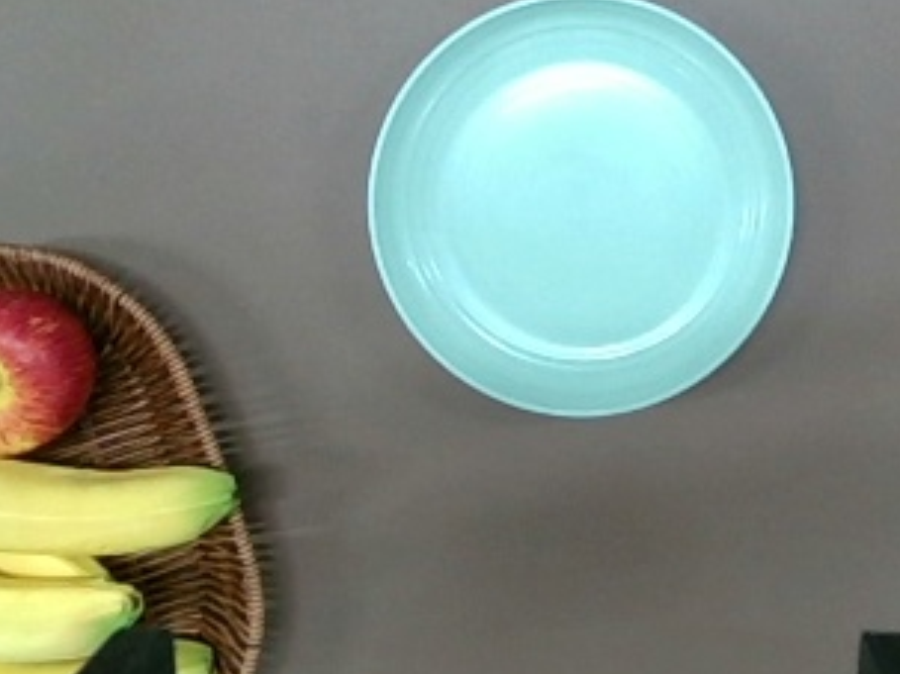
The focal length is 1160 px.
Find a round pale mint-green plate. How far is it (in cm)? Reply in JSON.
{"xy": [580, 194], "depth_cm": 54.7}
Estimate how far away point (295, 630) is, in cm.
58.4
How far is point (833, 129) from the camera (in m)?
0.548
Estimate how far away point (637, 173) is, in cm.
54.6
